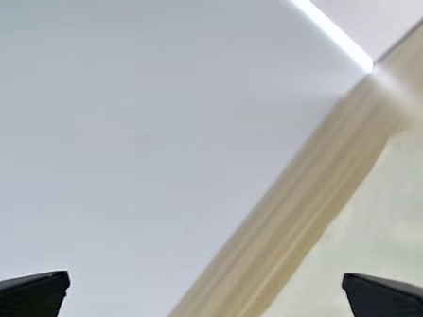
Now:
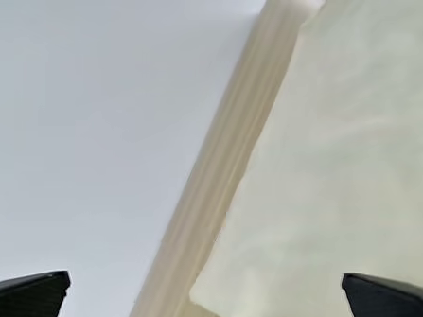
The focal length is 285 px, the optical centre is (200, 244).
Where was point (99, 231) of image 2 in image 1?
[159, 257]
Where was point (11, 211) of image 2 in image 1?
[96, 224]
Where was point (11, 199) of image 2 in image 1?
[99, 214]
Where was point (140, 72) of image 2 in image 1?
[226, 137]
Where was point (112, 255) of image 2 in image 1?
[163, 280]
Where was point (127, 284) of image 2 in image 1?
[168, 309]
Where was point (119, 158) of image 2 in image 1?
[191, 202]
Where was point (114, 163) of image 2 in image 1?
[187, 204]
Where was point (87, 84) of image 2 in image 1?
[182, 139]
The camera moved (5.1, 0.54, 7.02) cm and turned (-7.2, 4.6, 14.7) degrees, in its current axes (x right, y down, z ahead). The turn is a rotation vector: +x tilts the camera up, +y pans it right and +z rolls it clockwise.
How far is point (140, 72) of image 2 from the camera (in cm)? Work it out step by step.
Same point in image 1: (226, 137)
Lens distortion: small
Without the rotation = (226, 137) rotated by (7.2, -4.6, -14.7) degrees = (170, 94)
Disparity in x = 170 - 140 = 30 px
Pixels from centre = 170 - 200 = -30 px
Depth = (focal length * move right - pixels from centre * move ahead) / disparity = (285 * 5.1 - (-30) * 7.02) / 30 = (1453.5 - (-210.6)) / 30 = 1664.1 / 30 = 55.5 cm
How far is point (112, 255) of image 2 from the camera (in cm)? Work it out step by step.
Same point in image 1: (163, 280)
Lens distortion: small
Without the rotation = (163, 280) rotated by (7.2, -4.6, -14.7) degrees = (146, 256)
Disparity in x = 146 - 112 = 34 px
Pixels from centre = 146 - 200 = -54 px
Depth = (focal length * move right - pixels from centre * move ahead) / disparity = (285 * 5.1 - (-54) * 7.02) / 34 = (1453.5 - (-379.08)) / 34 = 1832.58 / 34 = 53.9 cm
